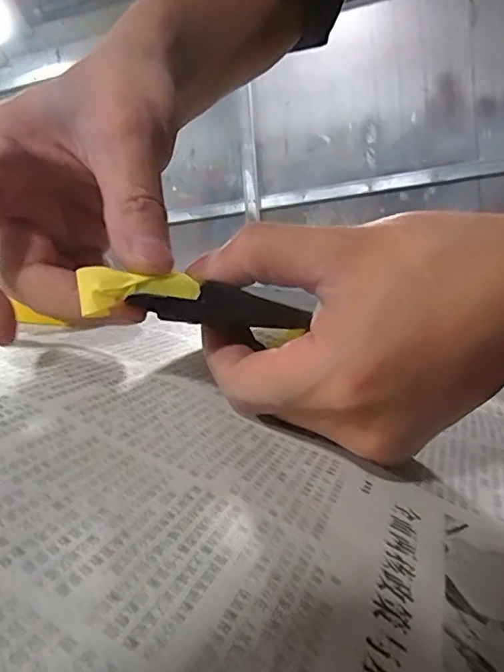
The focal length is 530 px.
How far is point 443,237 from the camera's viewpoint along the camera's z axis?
0.17 m

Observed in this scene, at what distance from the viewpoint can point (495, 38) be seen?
7.025ft

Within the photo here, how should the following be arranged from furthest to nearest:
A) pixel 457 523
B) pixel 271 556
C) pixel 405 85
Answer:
pixel 405 85, pixel 457 523, pixel 271 556

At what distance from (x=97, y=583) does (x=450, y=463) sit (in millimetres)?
151

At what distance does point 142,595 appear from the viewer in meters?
0.10

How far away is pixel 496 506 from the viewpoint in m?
0.18

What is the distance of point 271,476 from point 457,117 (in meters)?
2.43

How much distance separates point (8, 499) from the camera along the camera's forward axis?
0.364 ft

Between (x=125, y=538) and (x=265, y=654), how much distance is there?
37 mm

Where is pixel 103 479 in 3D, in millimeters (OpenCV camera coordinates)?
(-36, 34, 129)

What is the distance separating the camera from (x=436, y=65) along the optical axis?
222.8cm

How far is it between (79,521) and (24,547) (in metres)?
0.01

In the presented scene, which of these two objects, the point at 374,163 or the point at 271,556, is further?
the point at 374,163

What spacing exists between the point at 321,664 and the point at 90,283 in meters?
0.13

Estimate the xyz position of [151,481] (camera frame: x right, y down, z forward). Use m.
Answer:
(-0.025, 0.036, 0.133)

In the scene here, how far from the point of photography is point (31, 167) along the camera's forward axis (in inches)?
7.92

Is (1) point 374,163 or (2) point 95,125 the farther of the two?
(1) point 374,163

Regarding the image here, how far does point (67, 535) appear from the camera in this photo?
10.7 cm

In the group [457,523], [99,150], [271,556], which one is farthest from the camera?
[99,150]

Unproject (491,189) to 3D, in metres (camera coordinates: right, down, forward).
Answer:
(0.985, -0.603, 2.200)

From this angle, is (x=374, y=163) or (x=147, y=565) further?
(x=374, y=163)

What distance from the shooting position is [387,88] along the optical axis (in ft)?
7.57

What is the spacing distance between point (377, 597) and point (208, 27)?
0.27 meters
